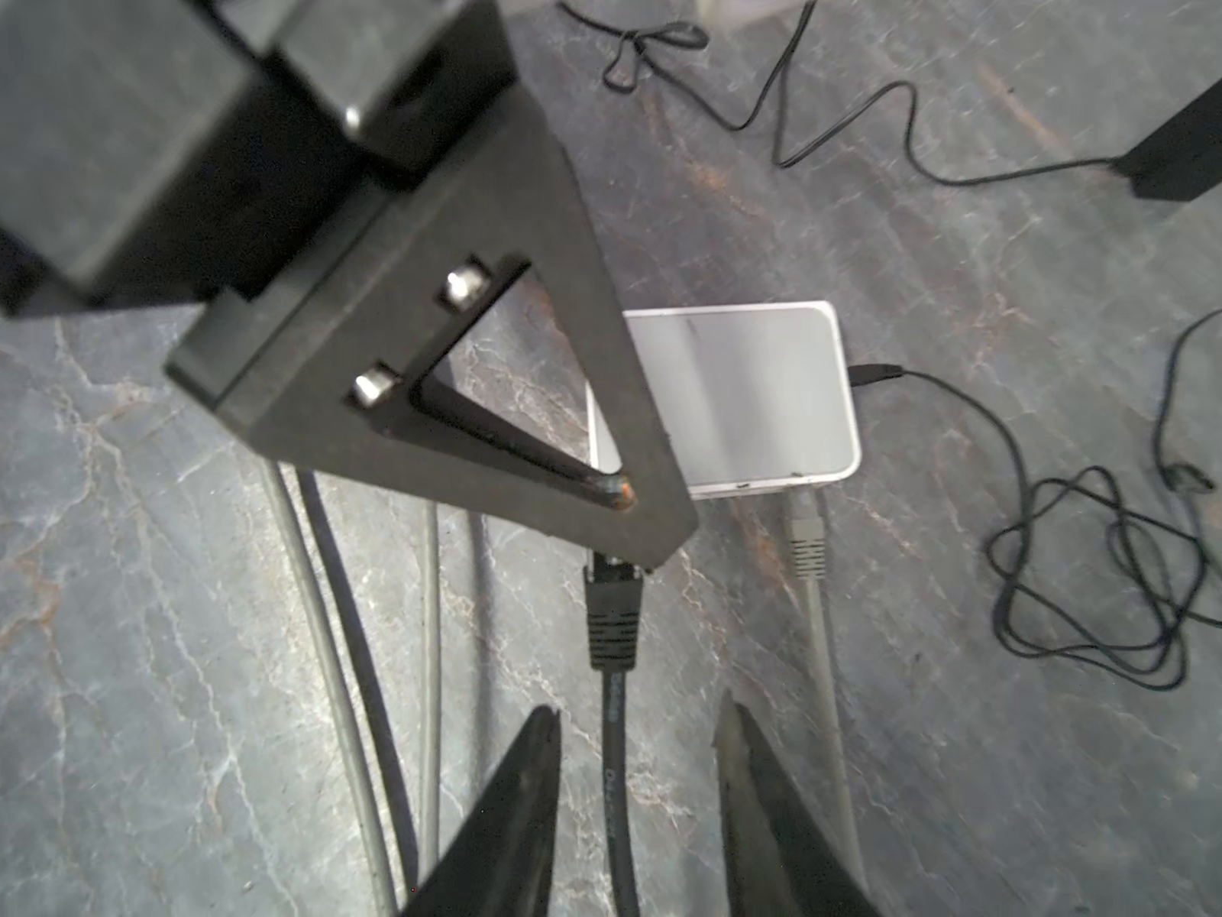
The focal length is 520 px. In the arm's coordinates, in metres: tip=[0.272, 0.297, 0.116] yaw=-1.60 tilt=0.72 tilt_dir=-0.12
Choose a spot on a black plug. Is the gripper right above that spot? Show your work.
Black plug: at (615, 612)
Spot straight below the gripper: (620, 697)
Gap right in the image ~ -0.002 m
Gap up in the image ~ 0.019 m
Image right, in the arm's axes = (cos(yaw), sin(yaw)) = (cos(-1.60), sin(-1.60)) = (-0.029, -1.000)
Image up, in the arm's axes = (-sin(yaw), cos(yaw)) = (1.000, -0.029)
Move = gap right * image right + gap up * image up = -0.002 * (-0.029, -1.000) + 0.019 * (1.000, -0.029) = (0.019, 0.001) m
New position = tip + move = (0.272, 0.297) + (0.019, 0.001) = (0.291, 0.298) m
Length of the move = sqrt(0.019**2 + 0.001**2) = 0.019 m
Lined up (within 0.02 m)? 0.019 < 0.02, so yes
